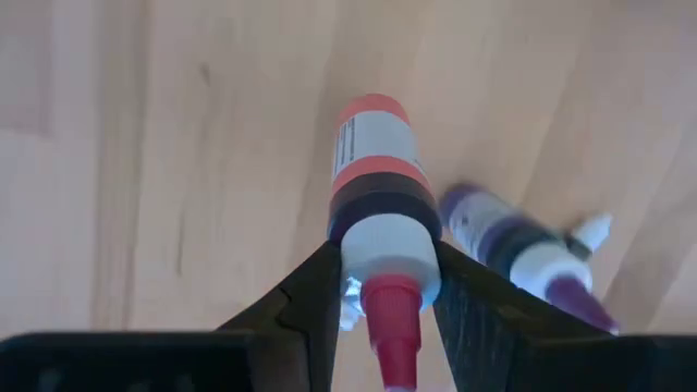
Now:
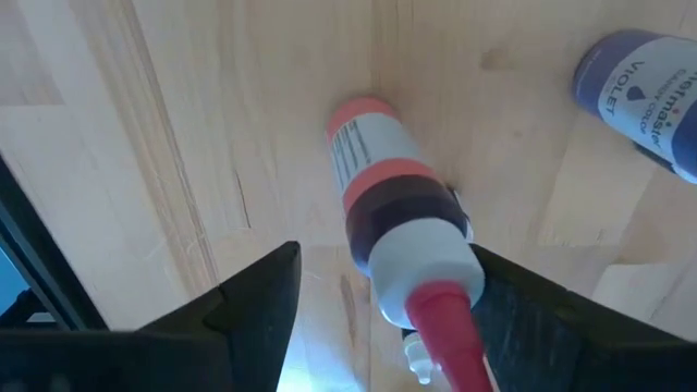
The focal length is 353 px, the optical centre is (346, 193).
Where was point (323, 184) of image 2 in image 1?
[255, 246]
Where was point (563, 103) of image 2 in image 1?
hidden
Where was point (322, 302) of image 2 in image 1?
hidden
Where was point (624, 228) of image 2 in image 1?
hidden
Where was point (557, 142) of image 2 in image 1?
hidden
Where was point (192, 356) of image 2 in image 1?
on the gripper
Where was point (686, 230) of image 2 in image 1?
hidden
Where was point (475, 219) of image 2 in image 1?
hidden
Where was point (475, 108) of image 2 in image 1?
hidden
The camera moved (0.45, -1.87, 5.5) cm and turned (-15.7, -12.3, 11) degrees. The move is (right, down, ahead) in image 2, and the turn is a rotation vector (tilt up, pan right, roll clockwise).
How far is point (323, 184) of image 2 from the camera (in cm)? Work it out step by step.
Match in image 1: (255, 246)
Lens distortion: small
Corrected for the turn = (255, 246) rotated by (15.7, 12.3, -11) degrees = (335, 157)
Disparity in y = 157 − 184 = -27 px
Pixels from centre = 157 − 193 = -36 px
Depth = (focal length × move down − pixels from centre × move ahead) / disparity = (353 × (-1.87) − (-36) × 5.5) / (-27) = (-660.11 − (-198)) / (-27) = -462.11 / (-27) = 17.1 cm
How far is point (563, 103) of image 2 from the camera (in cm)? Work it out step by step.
Match in image 1: hidden, so can't triangulate
Depth ≈ 15.4 cm
